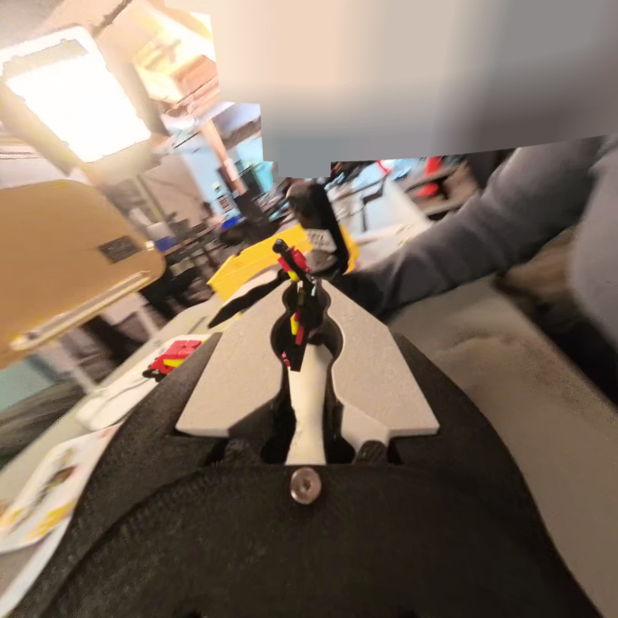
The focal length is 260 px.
Is pixel (427, 179) located more distant from the camera compared to the grey sleeve near (468, 250)? -> Yes
Is pixel (316, 530) located more distant from the camera compared to pixel (63, 78)? -> No
Is pixel (504, 363) located more distant from the camera compared to pixel (283, 223)? -> No
